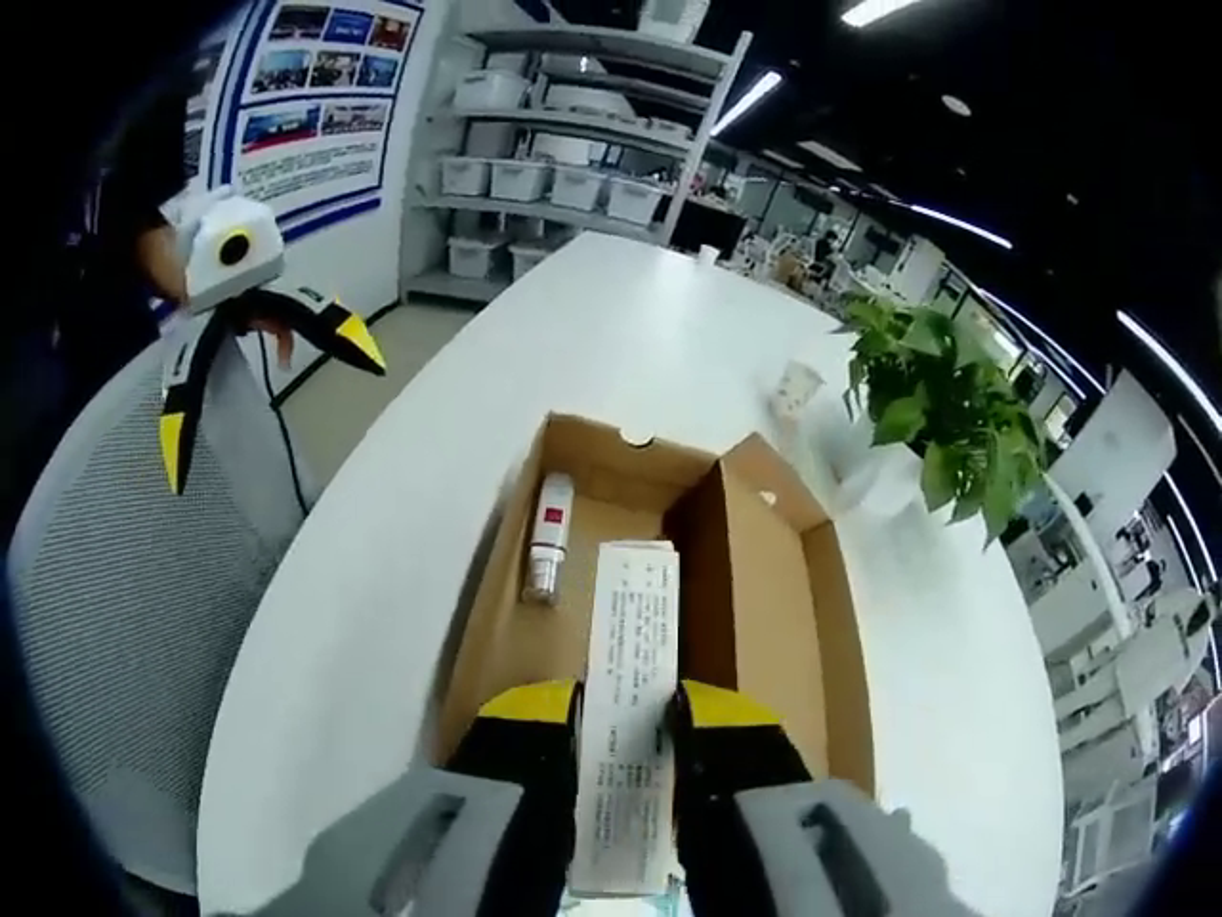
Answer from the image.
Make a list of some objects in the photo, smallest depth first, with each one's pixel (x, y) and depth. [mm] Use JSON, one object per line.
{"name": "brown cardboard box", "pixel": [766, 614], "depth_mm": 274}
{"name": "white bottle", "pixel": [550, 530], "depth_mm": 318}
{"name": "green potted plant", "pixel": [923, 381], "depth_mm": 376}
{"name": "white plastic bin", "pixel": [464, 176], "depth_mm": 1521}
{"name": "white plastic bin", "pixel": [516, 180], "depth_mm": 1561}
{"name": "white plastic bin", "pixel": [571, 188], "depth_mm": 1655}
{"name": "gray metal shelf", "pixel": [600, 222], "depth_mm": 1705}
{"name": "white plastic bin", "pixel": [632, 201], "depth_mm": 1714}
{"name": "gray metal shelf", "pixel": [442, 283], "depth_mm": 1956}
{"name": "white plastic bin", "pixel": [468, 258], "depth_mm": 1972}
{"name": "white plastic bin", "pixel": [527, 255], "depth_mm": 1990}

